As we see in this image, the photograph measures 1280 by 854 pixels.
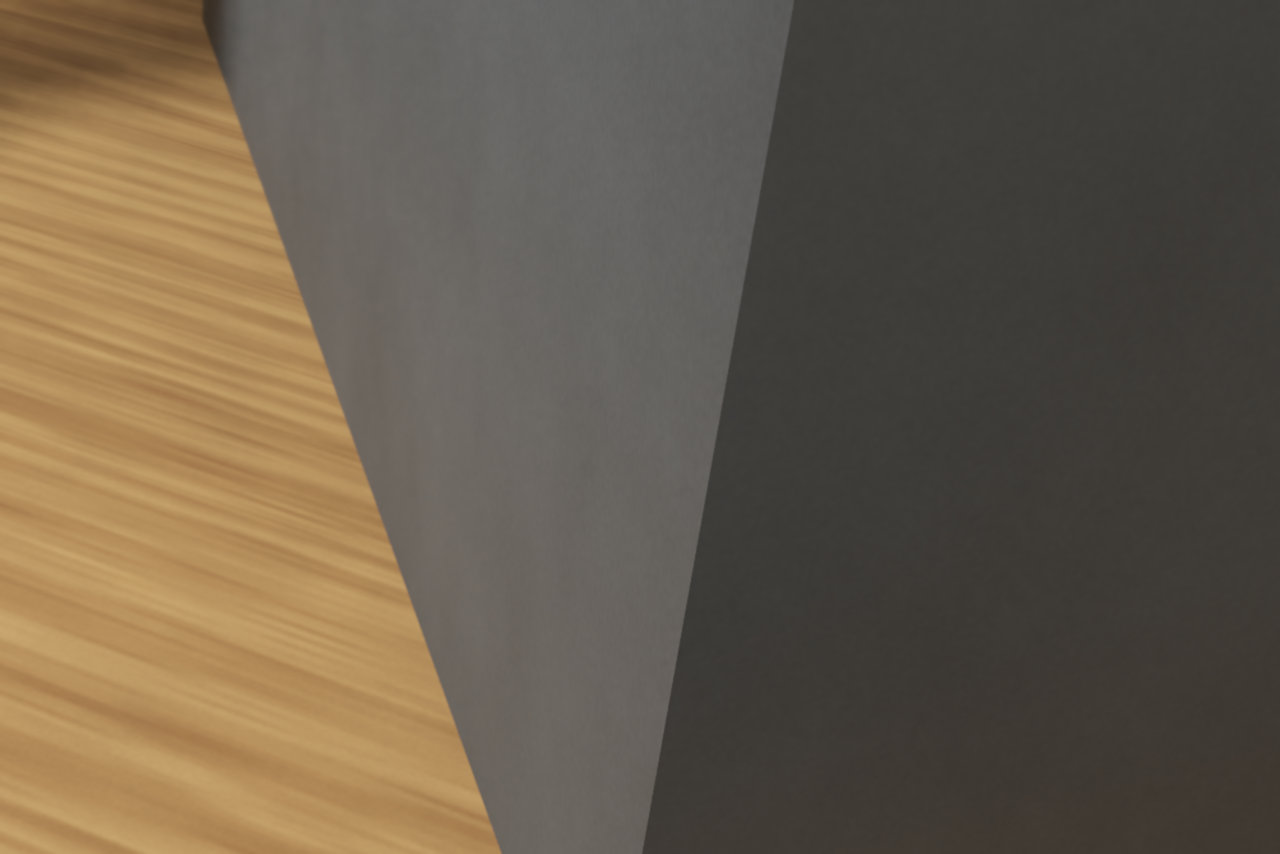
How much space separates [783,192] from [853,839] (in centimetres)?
7.9

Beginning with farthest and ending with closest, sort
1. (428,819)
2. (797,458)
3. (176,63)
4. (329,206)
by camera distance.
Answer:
(176,63) > (329,206) > (428,819) > (797,458)

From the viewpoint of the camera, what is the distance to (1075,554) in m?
0.192

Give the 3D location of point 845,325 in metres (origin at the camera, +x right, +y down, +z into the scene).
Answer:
(0.019, -0.009, 0.169)

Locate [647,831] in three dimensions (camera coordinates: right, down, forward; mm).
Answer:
(1, 42, 193)

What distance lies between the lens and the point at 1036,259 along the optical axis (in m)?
0.172

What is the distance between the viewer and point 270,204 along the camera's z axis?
42.6 centimetres

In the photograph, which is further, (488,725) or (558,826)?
(488,725)

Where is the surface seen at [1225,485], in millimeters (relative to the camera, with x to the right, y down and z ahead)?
(61, 6, 194)

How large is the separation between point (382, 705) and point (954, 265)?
0.441 feet

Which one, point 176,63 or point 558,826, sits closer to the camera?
point 558,826

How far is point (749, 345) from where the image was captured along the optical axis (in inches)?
6.57

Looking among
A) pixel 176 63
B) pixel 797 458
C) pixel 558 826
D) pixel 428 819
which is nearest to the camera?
pixel 797 458

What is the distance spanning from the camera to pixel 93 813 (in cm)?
24.5

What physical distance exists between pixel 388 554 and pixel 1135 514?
14.9 cm

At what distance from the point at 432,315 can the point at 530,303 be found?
5.2cm

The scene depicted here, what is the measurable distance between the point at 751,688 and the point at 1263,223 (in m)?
0.067

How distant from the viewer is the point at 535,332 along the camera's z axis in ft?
0.740

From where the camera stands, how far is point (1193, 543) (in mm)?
197

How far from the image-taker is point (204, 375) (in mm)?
353

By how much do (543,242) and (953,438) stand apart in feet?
0.207

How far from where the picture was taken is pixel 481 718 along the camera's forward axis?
0.842ft
